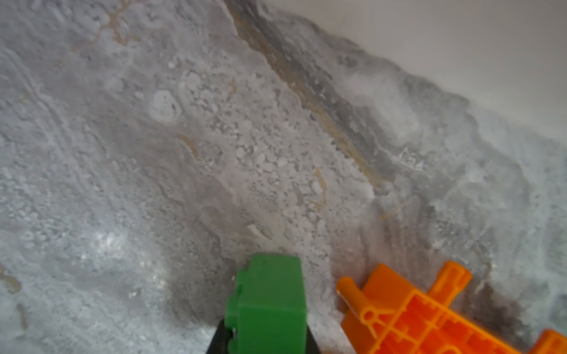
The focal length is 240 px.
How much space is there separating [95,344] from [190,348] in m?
0.037

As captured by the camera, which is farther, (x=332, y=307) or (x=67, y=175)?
(x=332, y=307)

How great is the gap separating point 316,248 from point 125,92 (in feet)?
0.290

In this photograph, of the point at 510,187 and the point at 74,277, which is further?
the point at 510,187

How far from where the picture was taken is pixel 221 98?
0.083 m

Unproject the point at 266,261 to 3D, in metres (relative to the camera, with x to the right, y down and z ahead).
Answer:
(-0.007, 0.030, 0.088)

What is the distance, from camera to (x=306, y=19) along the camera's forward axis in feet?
0.280

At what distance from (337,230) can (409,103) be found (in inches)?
2.11

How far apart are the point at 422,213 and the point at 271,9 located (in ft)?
0.313

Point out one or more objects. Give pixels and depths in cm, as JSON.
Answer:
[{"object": "green lego", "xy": [267, 318], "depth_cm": 6.5}, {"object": "upturned orange lego", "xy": [442, 341], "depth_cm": 9.4}]

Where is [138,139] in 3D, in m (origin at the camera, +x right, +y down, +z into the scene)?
(-0.050, -0.012, 0.079)

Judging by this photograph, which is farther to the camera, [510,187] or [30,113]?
[510,187]

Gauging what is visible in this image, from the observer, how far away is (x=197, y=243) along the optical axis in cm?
8.7

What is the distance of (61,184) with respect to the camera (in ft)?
0.244

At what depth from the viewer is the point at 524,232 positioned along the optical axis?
121mm

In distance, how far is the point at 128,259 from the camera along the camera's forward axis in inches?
3.24

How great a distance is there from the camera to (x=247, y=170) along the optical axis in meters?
0.088

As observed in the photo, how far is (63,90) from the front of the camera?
72 mm
